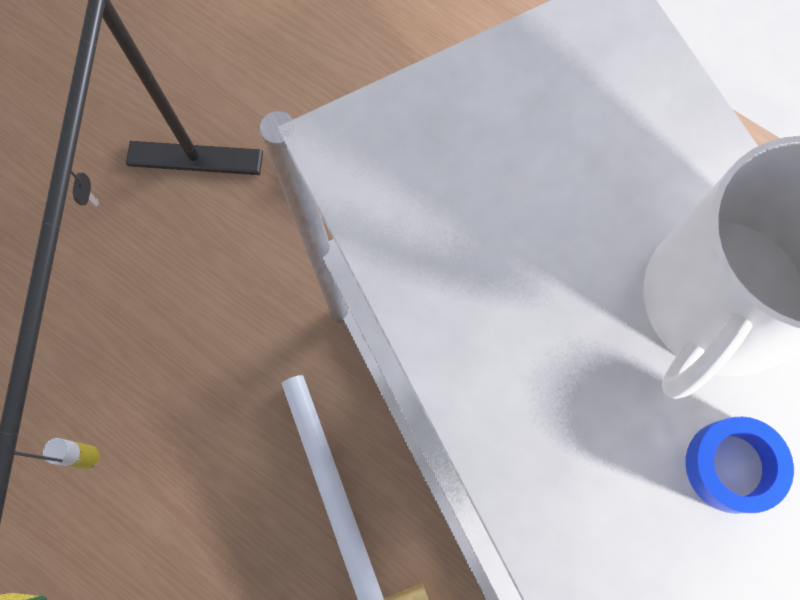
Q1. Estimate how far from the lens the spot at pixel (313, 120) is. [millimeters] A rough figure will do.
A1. 478

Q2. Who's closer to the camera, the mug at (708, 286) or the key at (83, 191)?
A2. mug

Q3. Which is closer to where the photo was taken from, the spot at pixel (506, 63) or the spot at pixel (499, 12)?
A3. spot at pixel (506, 63)

